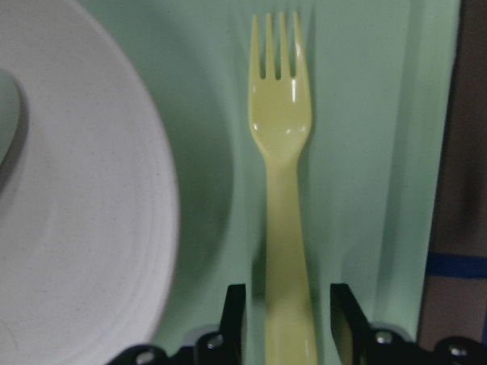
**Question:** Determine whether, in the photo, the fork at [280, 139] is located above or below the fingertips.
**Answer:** In the photo, the fork at [280, 139] is above the fingertips.

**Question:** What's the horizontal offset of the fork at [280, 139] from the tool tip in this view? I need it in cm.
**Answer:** The lateral offset of the fork at [280, 139] from the gripper fingertips is 0.3 cm to the left.

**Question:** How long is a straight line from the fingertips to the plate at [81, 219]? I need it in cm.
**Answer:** The gap between the jaw tips and the plate at [81, 219] is about 9.8 cm.

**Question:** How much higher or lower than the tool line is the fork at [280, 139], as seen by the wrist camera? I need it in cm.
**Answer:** Aligning the fingers with the fork at [280, 139], as seen in the wrist camera, takes a vertical move of 7.2 cm up.

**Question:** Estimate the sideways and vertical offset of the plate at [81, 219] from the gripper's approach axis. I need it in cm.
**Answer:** To line the gripper up with the plate at [81, 219] in its own frame, it should move 9.1 cm to the left and 3.6 cm up.

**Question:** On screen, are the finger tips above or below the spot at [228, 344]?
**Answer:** In the photo, the finger tips are above the spot at [228, 344].

